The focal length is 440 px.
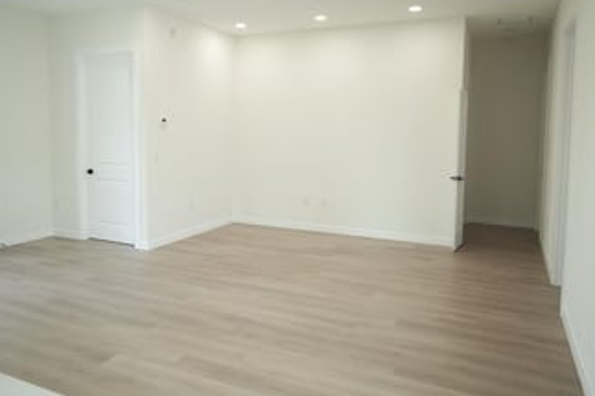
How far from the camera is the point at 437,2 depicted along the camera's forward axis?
15.6 feet

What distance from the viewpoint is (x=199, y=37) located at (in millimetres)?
6042

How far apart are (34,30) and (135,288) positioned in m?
3.77

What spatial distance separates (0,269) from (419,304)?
4.17 metres

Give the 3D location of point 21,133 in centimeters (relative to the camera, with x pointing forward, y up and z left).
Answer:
(553, 84, 350)

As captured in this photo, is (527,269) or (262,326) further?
(527,269)

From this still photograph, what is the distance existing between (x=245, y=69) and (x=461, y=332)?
16.3 feet

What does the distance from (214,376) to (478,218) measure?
19.5 ft

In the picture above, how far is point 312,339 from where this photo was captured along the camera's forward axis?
3.24 metres

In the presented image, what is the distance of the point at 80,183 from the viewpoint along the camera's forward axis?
228 inches

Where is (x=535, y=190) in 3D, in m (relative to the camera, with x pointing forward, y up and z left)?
(6.94, 0.15, -3.66)

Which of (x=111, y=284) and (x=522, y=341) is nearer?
(x=522, y=341)

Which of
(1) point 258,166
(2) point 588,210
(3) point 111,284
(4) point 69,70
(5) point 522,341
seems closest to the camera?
(2) point 588,210

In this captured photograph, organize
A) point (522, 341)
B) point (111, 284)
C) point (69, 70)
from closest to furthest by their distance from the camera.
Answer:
point (522, 341), point (111, 284), point (69, 70)

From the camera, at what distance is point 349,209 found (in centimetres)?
640

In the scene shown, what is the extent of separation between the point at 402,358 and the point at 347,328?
1.71 ft

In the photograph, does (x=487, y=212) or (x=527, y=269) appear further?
(x=487, y=212)

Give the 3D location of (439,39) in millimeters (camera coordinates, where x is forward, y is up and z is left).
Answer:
(5521, 2034, -1795)

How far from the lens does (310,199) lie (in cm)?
662

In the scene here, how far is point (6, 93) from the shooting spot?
5283mm

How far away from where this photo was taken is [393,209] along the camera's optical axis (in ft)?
20.1

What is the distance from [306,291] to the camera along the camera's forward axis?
4.16 metres

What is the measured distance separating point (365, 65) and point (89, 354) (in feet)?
15.6
